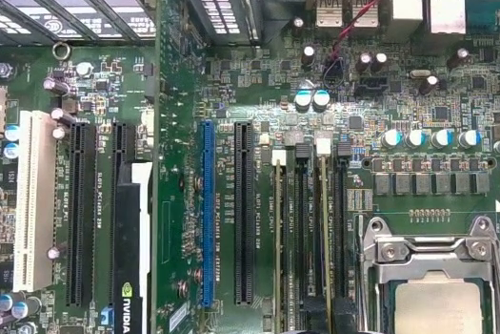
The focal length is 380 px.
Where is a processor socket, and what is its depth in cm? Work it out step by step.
Position in the image: (437, 292)
Opposite edges: (394, 312), (481, 313)
Span in pixels = sqrt((481 - 394)^2 + (313 - 312)^2) = 87 px
True span: about 4.4 cm
Distance from the camera = focal length * true span / span in pixels = 380 * 4.4 / 87 = 19.2 cm
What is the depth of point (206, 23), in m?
0.173
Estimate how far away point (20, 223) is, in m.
0.175
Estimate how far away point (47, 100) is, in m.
0.194
